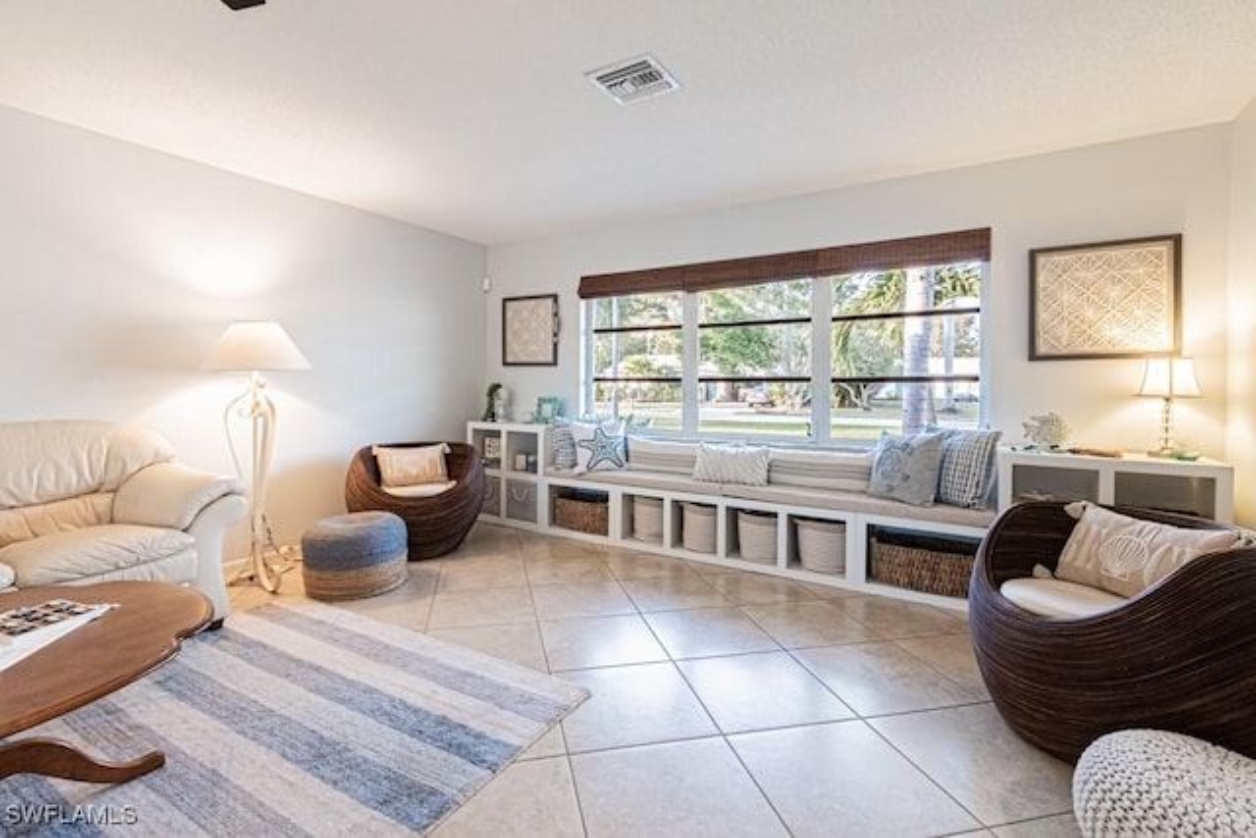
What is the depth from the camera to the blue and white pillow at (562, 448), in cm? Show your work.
Opposite edges: (562, 420), (564, 470)
Physical size across the line of sight ≈ 40.0 cm
Apparent size = √((564 − 562)² + (470 − 420)²) = 50 px
Focal length ≈ 550 px
Distance = focal length × physical size ÷ apparent size = 550 × 40.0 ÷ 50 = 440.0 cm
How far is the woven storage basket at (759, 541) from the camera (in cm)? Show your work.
Opposite edges: (758, 511), (758, 564)
Physical size across the line of sight ≈ 34.4 cm
Apparent size = 564 − 511 = 53 px
Distance = focal length × physical size ÷ apparent size = 550 × 34.4 ÷ 53 = 357.0 cm
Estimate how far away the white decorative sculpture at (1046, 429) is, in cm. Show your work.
Opposite edges: (1023, 431), (1069, 431)
Physical size across the line of sight ≈ 24.9 cm
Apparent size = 1069 − 1023 = 46 px
Distance = focal length × physical size ÷ apparent size = 550 × 24.9 ÷ 46 = 297.7 cm
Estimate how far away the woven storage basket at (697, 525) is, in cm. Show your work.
Opposite edges: (699, 504), (699, 553)
Physical size across the line of sight ≈ 34.0 cm
Apparent size = 553 − 504 = 49 px
Distance = focal length × physical size ÷ apparent size = 550 × 34.0 ÷ 49 = 381.6 cm
